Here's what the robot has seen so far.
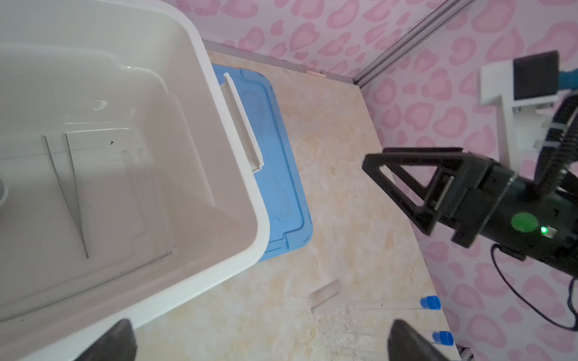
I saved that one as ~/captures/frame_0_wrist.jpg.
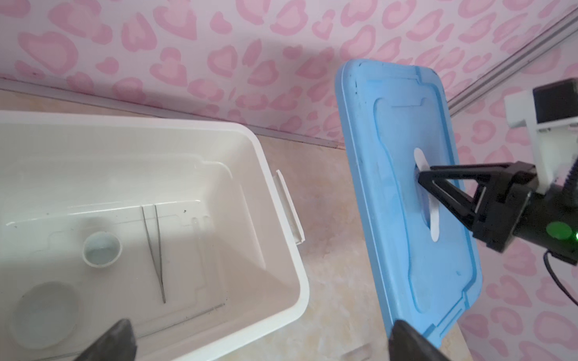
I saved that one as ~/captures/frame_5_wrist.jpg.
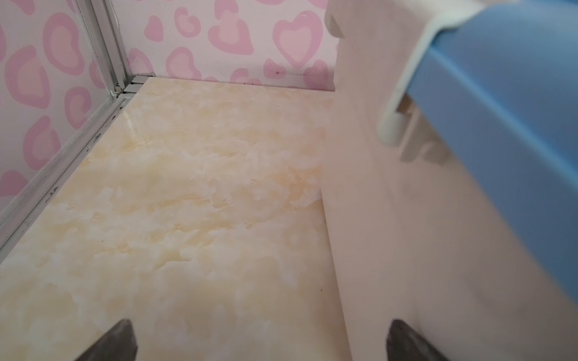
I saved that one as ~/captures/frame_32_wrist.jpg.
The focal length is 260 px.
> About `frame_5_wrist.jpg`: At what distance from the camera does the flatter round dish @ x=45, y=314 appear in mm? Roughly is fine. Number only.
266
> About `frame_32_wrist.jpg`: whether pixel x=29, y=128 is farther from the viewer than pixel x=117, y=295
yes
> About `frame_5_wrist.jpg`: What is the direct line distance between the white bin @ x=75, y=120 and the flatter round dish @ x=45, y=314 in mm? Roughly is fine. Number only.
208
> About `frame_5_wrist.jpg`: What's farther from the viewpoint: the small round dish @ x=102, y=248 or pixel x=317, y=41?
pixel x=317, y=41
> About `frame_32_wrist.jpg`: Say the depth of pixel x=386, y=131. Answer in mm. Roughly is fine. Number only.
79
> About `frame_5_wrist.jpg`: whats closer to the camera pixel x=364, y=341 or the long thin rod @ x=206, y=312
long thin rod @ x=206, y=312
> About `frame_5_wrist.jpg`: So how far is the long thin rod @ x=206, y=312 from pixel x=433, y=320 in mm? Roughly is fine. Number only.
301
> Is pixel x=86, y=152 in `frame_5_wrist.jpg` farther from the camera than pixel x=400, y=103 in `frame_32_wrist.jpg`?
yes
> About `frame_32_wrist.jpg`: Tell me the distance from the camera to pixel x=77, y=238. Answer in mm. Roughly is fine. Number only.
204
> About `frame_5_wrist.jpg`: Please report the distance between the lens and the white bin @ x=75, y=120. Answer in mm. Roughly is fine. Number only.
236
